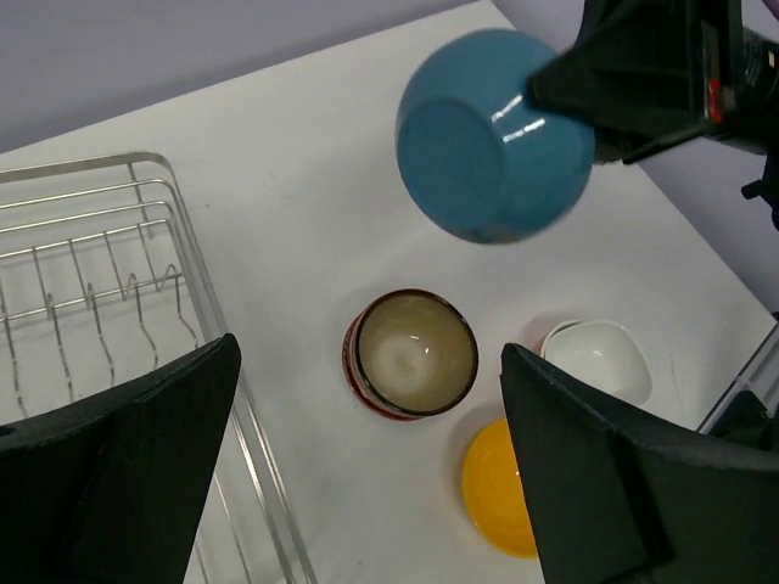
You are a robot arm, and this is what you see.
I'd like the distance from the camera to the brown bowl at (x=409, y=346). Measure in centimetres. Reply in plain English.
The z-distance from the camera to the brown bowl at (x=409, y=346) is 46.3 cm.
I'd like the distance from the camera to the yellow-orange bowl at (x=493, y=495). Measure in centimetres. Reply in plain English.
The z-distance from the camera to the yellow-orange bowl at (x=493, y=495) is 47.0 cm.
I'd like the distance from the camera to the blue bowl at (x=493, y=167). Measure in centimetres. Reply in plain English.
The z-distance from the camera to the blue bowl at (x=493, y=167) is 21.6 cm.
teleop here, will the blue bowl at (x=493, y=167) fit between the pads at 4 cm open?
No.
